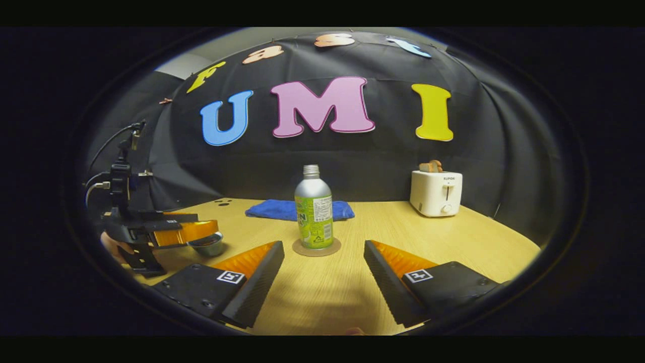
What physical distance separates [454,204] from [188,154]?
1164 millimetres

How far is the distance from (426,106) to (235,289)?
2.542ft

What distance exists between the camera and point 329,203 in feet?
0.966

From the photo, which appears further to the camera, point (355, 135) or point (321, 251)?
point (355, 135)

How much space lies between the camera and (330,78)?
51.0cm

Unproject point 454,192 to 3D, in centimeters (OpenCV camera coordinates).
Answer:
(41.3, -1.8, 37.6)

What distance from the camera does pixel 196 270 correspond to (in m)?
0.071

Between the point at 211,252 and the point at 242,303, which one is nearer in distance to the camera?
the point at 242,303

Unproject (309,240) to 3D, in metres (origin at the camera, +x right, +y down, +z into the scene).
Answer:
(-0.017, 0.092, 0.305)

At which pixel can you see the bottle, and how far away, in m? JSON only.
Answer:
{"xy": [313, 208], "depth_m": 0.282}

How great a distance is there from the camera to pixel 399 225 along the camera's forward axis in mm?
400

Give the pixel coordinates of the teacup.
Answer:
(206, 243)

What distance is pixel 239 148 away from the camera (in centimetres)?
67.9

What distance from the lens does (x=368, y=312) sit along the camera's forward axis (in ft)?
0.466

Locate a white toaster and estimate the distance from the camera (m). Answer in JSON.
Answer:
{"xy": [436, 192], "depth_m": 0.392}

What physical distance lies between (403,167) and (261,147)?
1.949ft

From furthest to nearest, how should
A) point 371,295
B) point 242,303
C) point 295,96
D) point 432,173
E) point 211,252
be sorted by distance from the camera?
point 295,96 → point 432,173 → point 211,252 → point 371,295 → point 242,303

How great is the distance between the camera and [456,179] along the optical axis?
1.197 feet

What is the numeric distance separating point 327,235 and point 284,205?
0.325 metres

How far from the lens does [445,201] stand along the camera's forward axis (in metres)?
0.388
